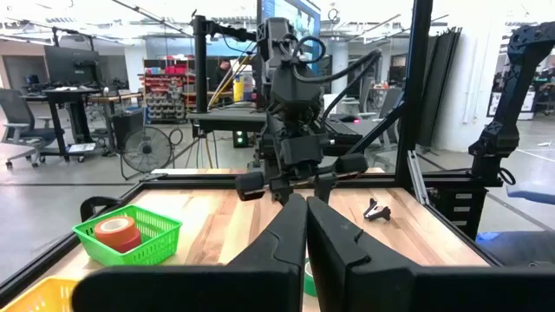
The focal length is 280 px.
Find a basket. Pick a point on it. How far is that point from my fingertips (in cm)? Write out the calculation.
Where the fingertips would meet: pixel (306, 207), depth: about 11.0 cm
Basket: pixel (141, 254), depth: about 42.8 cm
Ahead = object depth - fingertip depth = 42.8 - 11.0 = 31.8 cm
Right of the fingertips: about -22.2 cm
Down from the fingertips: about 12.8 cm
Straight-line distance = sqrt(ahead^2 + right^2 + down^2) = sqrt(31.8^2 + (-22.2)^2 + 12.8^2) = 40.8 cm
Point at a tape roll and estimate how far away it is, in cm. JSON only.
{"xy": [114, 229], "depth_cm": 46.4}
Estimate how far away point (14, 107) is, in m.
3.25
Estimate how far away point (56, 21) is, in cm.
404.4
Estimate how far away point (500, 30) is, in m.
3.34
